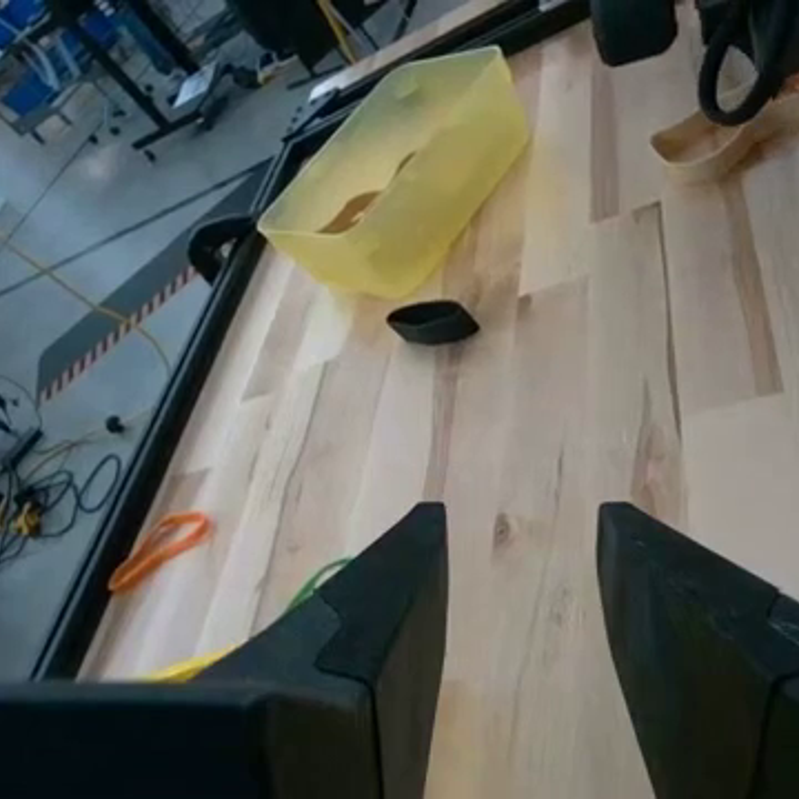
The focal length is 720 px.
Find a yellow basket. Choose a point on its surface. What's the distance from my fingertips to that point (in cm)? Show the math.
Where the fingertips would meet: at (525, 531), depth ≈ 11.0 cm
Yellow basket: at (367, 220), depth ≈ 45.2 cm
Ahead = object depth - fingertip depth = 45.2 - 11.0 = 34.2 cm
Right of the fingertips ≈ -6.8 cm
Down from the fingertips ≈ -13.5 cm
Total distance = √(ahead² + right² + down²) = √(34.2² + (-6.8)² + (-13.5)²) = 37.4 cm
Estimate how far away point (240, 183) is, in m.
3.424
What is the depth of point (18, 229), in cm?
502.7
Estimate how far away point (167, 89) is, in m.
4.730
